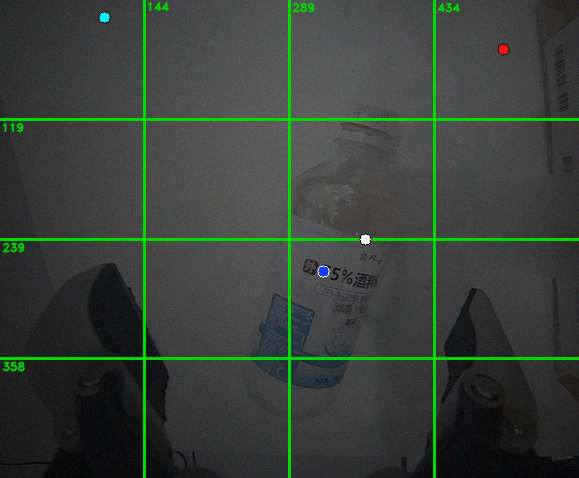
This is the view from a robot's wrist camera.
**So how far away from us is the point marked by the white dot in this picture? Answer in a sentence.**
I'd say 16.9 centimetres.

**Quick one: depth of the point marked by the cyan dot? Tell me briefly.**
Around 23.6 centimetres.

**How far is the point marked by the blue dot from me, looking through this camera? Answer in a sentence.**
The depth is 17.0 centimetres.

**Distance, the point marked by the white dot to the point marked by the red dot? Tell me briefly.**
Roughly 14.0 centimetres.

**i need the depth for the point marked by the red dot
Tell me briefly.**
Roughly 19.6 centimetres.

